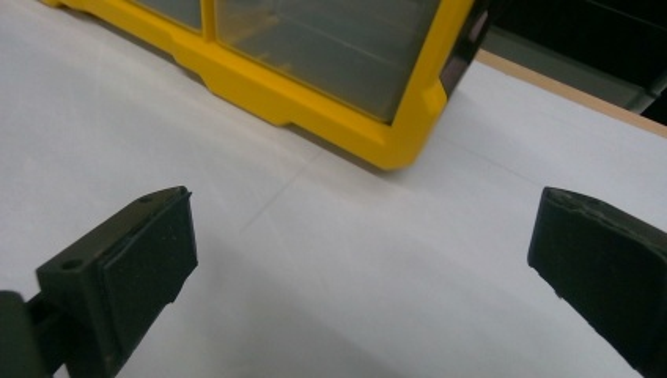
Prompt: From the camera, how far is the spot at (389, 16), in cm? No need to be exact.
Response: About 14 cm from the camera.

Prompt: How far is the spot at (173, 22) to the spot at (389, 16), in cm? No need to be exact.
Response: 13 cm or so.

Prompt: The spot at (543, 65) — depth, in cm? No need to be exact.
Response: Roughly 135 cm.

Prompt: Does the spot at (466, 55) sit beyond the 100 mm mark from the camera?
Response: Yes.

